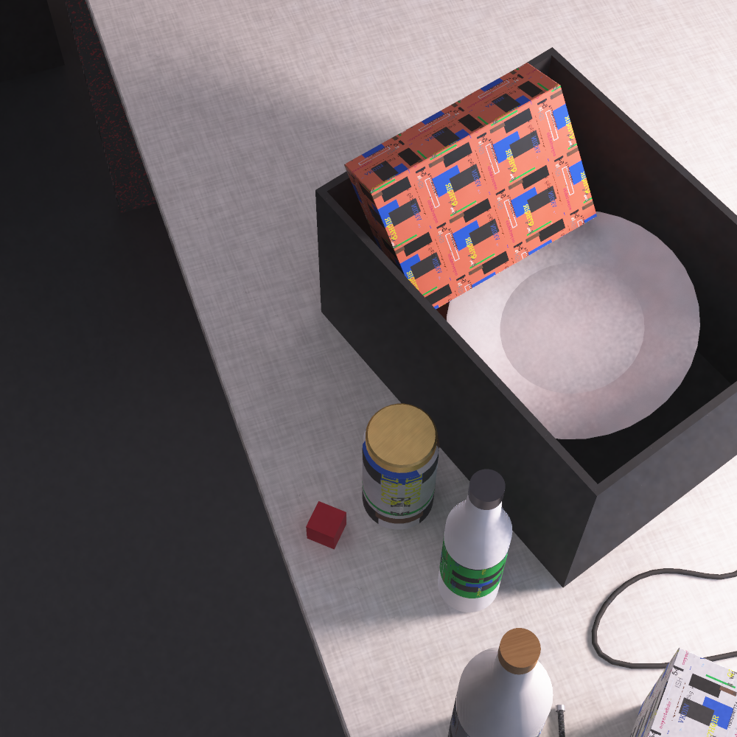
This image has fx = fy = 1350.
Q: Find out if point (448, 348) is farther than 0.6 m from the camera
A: Yes.
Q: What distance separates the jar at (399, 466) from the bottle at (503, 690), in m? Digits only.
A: 0.26
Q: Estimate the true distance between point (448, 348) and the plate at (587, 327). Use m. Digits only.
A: 0.18
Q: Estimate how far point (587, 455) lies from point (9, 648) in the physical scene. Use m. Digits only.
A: 1.15
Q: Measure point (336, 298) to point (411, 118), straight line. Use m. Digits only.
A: 0.31
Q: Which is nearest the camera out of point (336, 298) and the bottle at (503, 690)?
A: bottle at (503, 690)
